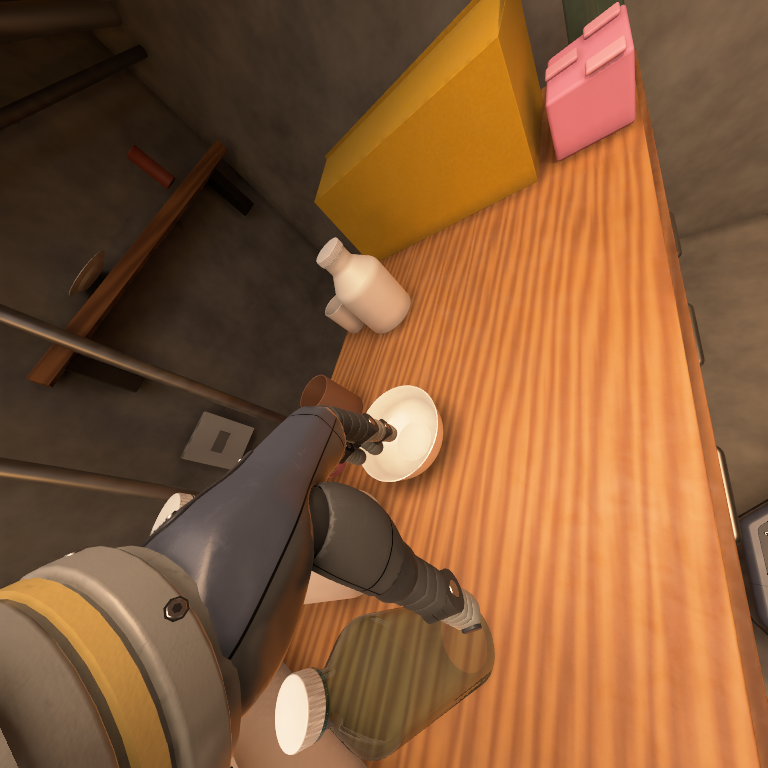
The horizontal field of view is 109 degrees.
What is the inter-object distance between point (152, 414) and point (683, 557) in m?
1.557

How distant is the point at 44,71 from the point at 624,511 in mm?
2110

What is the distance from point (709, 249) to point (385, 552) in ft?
6.092

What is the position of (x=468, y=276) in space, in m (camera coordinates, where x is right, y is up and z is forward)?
(0.213, 0.271, 0.682)

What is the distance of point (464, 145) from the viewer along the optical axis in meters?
0.641

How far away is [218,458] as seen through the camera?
1.282 metres

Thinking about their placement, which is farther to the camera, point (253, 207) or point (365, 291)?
point (253, 207)

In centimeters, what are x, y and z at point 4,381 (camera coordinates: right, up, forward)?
(-123.4, 0.8, 87.9)

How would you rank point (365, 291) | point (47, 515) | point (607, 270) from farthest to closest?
point (47, 515), point (365, 291), point (607, 270)

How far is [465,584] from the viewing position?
399 millimetres

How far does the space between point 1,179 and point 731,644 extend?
6.403ft

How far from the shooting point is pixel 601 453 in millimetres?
365

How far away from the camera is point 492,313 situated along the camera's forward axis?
58.4 cm

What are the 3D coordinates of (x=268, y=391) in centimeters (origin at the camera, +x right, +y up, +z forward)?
(-65.0, -4.2, 152.2)

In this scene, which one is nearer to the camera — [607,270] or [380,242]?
[607,270]

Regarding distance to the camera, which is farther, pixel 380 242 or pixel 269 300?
pixel 269 300

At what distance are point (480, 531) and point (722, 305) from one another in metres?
1.429

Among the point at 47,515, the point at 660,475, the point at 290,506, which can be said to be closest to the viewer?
the point at 290,506

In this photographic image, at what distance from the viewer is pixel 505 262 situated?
0.623 metres

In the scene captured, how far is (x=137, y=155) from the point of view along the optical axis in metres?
1.068

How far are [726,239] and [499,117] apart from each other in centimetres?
130.6

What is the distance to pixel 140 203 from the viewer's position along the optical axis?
45.78 inches

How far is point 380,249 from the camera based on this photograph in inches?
38.52
